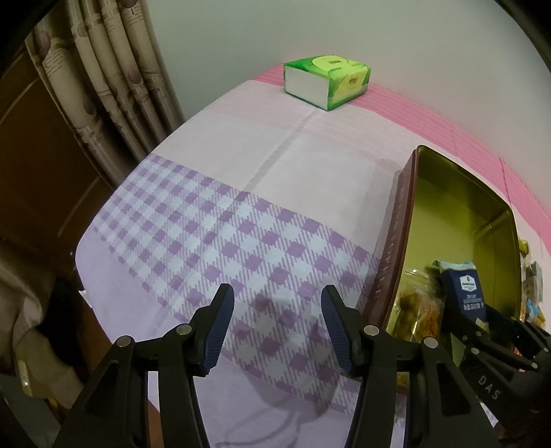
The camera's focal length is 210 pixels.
1. Is it the case that point (389, 174) lies farther from the camera than point (311, 104)?
No.
2. How much greater is the camera distance to point (138, 255) than to point (282, 368)?
5.0 cm.
3. Point (355, 214): less than 10 cm from camera?
No.
4. i need the depth for point (333, 219)
19.4 cm.
